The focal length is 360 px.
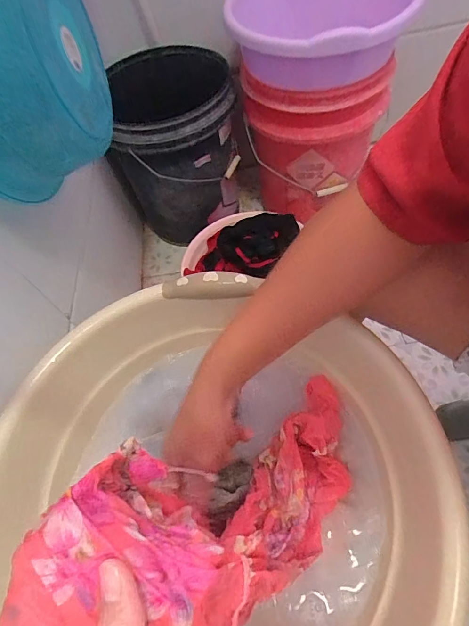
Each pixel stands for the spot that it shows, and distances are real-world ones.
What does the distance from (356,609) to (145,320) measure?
35.5 cm

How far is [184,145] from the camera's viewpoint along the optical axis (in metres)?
0.751

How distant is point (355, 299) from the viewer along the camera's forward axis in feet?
1.023

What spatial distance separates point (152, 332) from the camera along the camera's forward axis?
45.4cm

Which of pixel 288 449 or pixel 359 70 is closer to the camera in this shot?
pixel 288 449

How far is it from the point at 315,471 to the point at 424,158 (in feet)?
1.051

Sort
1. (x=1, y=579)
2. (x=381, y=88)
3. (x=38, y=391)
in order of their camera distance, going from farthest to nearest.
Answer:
(x=381, y=88)
(x=38, y=391)
(x=1, y=579)

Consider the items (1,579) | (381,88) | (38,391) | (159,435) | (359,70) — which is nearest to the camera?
(1,579)

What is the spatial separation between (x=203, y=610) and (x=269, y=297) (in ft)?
0.687

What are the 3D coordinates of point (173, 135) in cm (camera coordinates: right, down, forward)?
(-12.4, -35.8, 73.1)

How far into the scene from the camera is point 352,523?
0.378 meters

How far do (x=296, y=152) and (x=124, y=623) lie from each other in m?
0.814

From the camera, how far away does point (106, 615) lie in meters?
0.152

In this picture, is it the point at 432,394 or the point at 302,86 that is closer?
the point at 302,86

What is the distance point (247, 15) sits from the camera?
74.9cm

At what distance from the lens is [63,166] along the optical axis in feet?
1.420

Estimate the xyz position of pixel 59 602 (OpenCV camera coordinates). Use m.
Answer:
(-0.076, 0.126, 0.158)

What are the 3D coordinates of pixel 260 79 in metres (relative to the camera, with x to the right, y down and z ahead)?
(0.049, -0.447, 0.694)

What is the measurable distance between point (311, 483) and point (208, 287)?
242 millimetres

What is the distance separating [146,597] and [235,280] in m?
0.300

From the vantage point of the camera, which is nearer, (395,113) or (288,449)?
(288,449)

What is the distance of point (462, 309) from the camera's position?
357mm

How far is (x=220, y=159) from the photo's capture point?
86.0 centimetres
